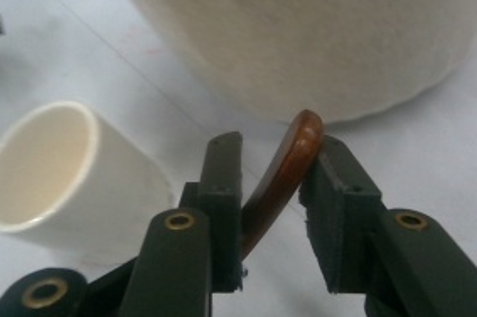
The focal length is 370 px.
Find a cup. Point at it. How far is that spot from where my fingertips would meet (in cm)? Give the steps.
Where the fingertips would meet: pixel (269, 164), depth ≈ 11.2 cm
Cup: pixel (73, 193), depth ≈ 14.1 cm
Forward = object depth − fingertip depth = 14.1 − 11.2 = 2.9 cm
Right of the fingertips ≈ -7.3 cm
Down from the fingertips ≈ 1.3 cm
Total distance = √(forward² + right² + down²) = √(2.9² + (-7.3)² + 1.3²) = 8.0 cm
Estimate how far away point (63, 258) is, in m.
0.214
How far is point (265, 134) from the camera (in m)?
0.205
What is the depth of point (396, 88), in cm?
15.1
